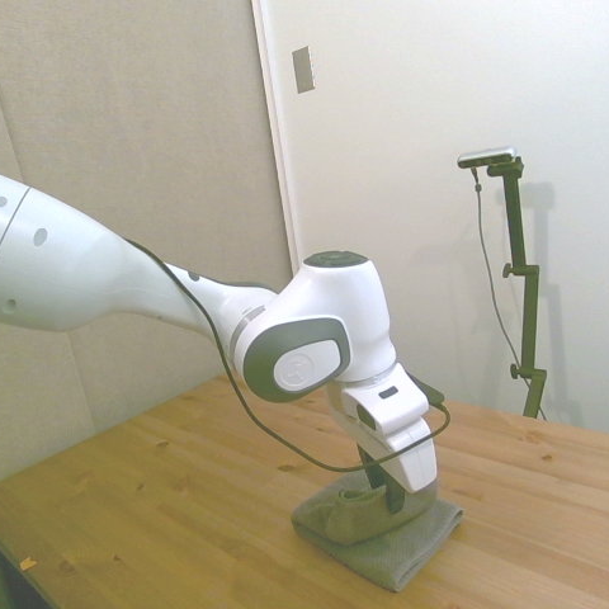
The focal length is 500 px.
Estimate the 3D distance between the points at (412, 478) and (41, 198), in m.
0.425
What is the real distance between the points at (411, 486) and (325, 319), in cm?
20.0
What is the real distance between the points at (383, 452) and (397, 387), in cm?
8.1
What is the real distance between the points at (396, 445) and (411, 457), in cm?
2.1
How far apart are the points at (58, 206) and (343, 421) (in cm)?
41.6
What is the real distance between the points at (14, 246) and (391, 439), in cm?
37.3
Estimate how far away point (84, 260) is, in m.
0.385
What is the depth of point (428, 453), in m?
0.524
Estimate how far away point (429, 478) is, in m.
0.530
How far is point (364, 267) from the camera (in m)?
0.508
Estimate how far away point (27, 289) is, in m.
0.365
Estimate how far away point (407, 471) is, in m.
0.516
